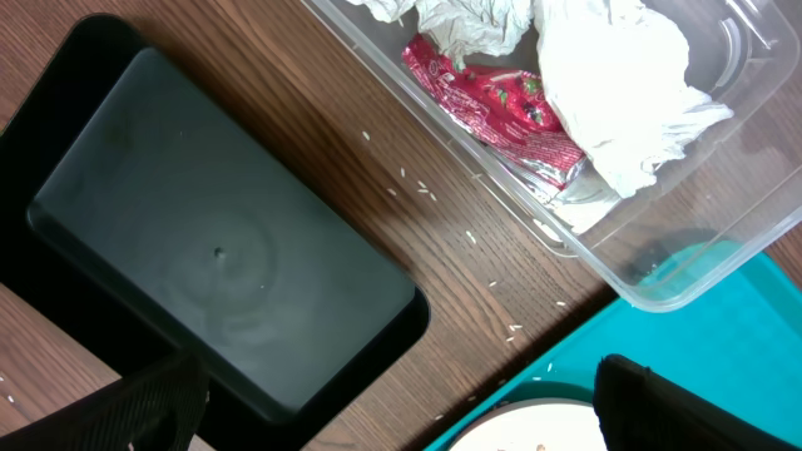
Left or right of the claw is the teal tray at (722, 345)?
Confirmed: right.

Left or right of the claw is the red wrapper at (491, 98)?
Confirmed: right.

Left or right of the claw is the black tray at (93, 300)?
Confirmed: left.

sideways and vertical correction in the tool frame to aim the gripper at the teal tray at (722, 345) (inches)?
Move 9.1in right and 5.2in down.

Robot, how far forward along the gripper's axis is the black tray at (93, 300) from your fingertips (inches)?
About 6.8in, forward only.

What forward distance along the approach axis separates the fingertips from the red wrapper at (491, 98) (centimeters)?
Approximately 17.4cm.

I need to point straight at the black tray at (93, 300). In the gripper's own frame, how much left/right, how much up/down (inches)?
You'd move 9.0in left and 4.2in down.

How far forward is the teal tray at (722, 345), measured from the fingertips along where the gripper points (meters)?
Around 0.153m forward.

